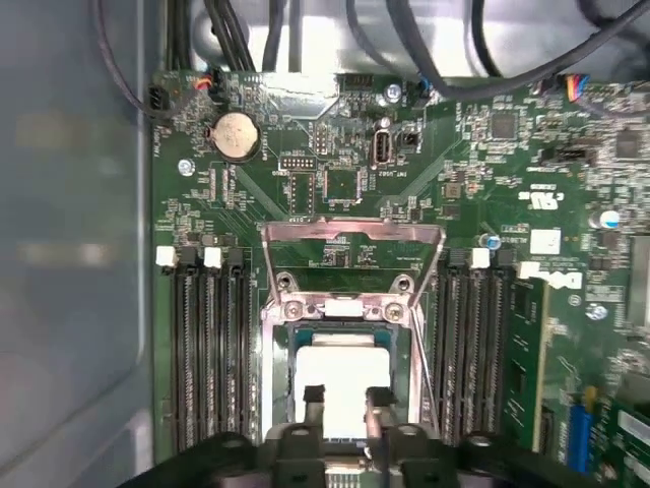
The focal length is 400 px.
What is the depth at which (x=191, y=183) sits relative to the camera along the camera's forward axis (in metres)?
0.190

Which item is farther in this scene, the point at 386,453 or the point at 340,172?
the point at 340,172

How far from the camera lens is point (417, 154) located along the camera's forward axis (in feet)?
0.620

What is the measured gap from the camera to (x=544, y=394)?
7.75 inches

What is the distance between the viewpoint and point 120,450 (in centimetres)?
17.8

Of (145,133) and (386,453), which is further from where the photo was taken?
(145,133)

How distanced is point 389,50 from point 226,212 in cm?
11.4

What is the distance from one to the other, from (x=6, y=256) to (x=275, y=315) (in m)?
0.109

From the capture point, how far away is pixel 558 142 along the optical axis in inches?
7.42

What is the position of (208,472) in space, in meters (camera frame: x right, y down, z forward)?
(-0.027, 0.052, 0.094)

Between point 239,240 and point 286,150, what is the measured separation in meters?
0.048

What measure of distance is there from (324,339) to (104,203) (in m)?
0.109

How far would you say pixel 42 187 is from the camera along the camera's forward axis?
0.121 m

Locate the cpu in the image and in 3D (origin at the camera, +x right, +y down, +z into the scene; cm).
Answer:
(340, 368), at (0.7, 5.5, 18.6)

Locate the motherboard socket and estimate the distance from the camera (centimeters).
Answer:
[273,337], 19.3 centimeters

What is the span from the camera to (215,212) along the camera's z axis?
0.191 meters

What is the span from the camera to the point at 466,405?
195 millimetres

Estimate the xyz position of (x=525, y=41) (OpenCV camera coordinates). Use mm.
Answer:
(100, -104, 199)

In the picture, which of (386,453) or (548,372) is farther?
(548,372)
